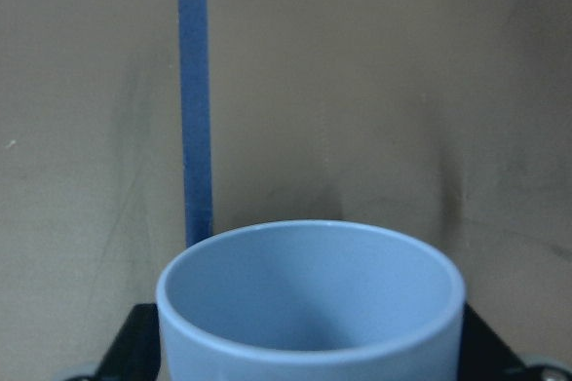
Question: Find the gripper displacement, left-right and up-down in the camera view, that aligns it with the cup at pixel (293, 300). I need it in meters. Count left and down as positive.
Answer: [0.001, -0.007]

